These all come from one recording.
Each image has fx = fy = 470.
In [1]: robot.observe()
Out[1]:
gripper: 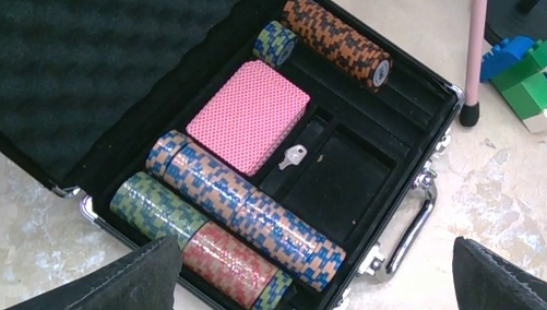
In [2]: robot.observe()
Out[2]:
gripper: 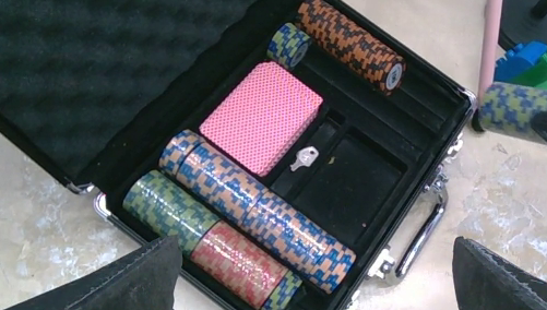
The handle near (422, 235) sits 41.5 centimeters from the camera.
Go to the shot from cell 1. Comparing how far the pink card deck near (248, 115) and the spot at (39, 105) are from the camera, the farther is the pink card deck near (248, 115).
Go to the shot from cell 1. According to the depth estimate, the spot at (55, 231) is 40.6 centimeters from the camera.
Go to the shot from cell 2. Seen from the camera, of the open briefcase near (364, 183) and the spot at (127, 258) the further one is the open briefcase near (364, 183).
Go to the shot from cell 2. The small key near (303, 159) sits 43.3 centimeters from the camera.
